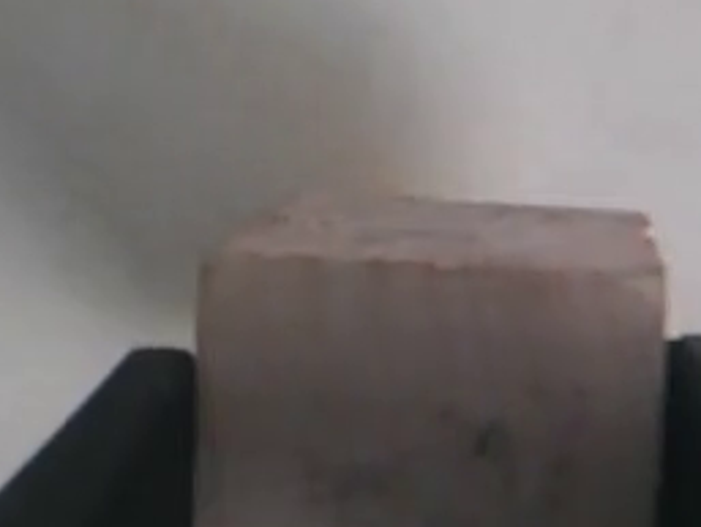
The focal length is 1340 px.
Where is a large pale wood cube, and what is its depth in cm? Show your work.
Location: (429, 380)
Edges: (200, 470), (656, 487)
Apparent size = √((656 − 200)² + (487 − 470)²) = 456 px
Physical size ≈ 3.7 cm
Distance from the camera = focal length × physical size ÷ apparent size = 1340 × 3.7 ÷ 456 = 10.9 cm
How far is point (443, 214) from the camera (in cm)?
13.9
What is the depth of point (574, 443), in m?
0.11
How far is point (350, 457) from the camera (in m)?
0.11
